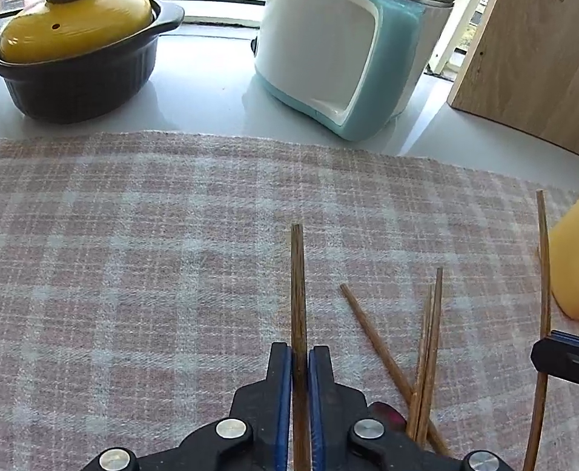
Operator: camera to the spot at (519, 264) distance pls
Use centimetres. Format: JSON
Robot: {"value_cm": 29.2}
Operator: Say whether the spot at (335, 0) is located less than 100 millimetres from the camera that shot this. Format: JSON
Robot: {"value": false}
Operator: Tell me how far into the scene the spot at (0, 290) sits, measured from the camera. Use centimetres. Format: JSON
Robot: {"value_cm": 18.8}
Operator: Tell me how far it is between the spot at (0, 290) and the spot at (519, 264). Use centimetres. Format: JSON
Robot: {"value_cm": 41.2}
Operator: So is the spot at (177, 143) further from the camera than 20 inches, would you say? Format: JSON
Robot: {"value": false}
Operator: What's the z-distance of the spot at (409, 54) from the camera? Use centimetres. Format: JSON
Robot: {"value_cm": 23.3}
